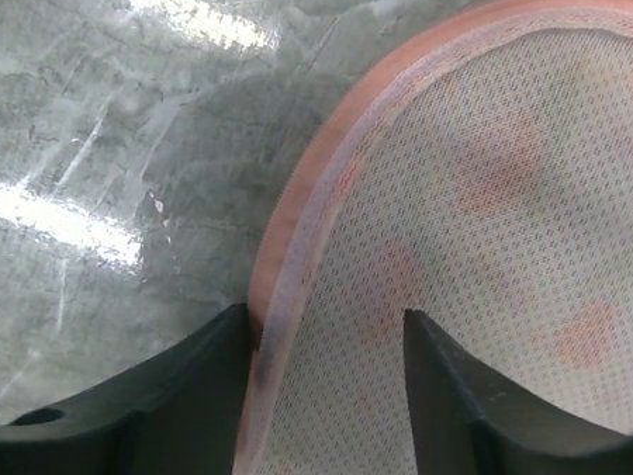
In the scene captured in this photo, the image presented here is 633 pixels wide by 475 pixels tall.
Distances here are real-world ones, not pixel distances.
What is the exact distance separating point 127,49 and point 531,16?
10.0 cm

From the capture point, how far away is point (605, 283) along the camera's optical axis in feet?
0.523

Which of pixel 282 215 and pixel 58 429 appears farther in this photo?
pixel 282 215

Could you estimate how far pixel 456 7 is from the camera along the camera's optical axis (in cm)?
14.2

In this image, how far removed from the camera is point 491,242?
0.153 m

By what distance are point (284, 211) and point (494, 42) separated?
0.069m

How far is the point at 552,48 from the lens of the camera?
143 millimetres

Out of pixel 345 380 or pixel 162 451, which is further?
pixel 345 380

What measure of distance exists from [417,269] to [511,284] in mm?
29

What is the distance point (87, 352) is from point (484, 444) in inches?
4.71

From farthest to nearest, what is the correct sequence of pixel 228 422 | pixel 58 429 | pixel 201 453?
pixel 228 422
pixel 201 453
pixel 58 429

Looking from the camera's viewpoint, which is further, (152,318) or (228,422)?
(152,318)

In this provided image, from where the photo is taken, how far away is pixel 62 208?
140 millimetres

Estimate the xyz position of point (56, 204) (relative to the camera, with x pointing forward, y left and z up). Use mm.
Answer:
(140, 64, 8)

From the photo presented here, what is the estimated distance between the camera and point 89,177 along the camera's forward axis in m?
0.140

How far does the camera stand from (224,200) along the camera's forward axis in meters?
0.145

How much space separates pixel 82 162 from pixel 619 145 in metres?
0.144

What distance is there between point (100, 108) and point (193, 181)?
0.090ft

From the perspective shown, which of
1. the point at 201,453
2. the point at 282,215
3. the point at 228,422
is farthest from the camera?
the point at 282,215

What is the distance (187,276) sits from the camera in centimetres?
14.9

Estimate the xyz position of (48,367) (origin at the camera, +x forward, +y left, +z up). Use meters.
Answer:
(0.150, 0.072, -0.035)

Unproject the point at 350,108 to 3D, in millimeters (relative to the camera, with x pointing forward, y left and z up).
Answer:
(140, -9, 32)

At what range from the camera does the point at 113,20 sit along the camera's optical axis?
13.2 cm
